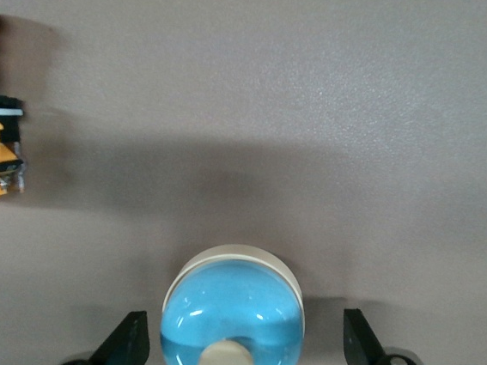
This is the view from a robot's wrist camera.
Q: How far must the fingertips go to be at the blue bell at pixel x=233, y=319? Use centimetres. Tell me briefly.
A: The blue bell at pixel x=233, y=319 sits 4.7 centimetres from the gripper's fingertips.
